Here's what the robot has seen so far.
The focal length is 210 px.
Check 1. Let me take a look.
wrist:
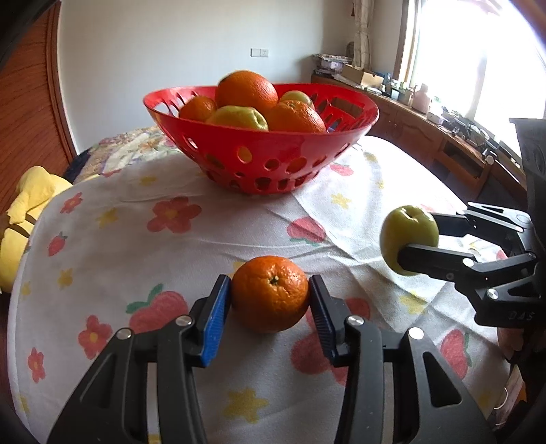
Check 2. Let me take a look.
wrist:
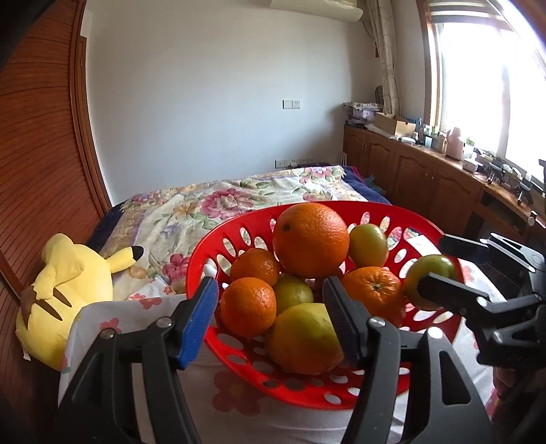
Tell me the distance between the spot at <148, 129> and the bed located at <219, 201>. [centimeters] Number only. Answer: 122.3
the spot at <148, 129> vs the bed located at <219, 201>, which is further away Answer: spot at <148, 129>
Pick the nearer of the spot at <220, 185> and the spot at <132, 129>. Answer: spot at <220, 185>
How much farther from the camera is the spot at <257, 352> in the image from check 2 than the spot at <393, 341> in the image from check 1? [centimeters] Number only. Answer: 7.6
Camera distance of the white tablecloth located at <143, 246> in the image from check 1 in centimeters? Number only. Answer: 16.0
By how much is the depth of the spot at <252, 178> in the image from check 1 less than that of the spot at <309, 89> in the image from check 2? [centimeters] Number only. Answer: 149.3
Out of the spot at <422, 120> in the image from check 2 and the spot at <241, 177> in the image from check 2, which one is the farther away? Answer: spot at <241, 177> in the image from check 2
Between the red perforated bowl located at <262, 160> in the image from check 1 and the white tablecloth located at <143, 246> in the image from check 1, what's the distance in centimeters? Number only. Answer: 12.5
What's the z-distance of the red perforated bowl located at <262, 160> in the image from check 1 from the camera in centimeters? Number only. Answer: 14.3
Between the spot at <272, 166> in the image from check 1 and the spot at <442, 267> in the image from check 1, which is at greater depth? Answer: spot at <272, 166> in the image from check 1
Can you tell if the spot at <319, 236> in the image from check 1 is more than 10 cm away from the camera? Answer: yes
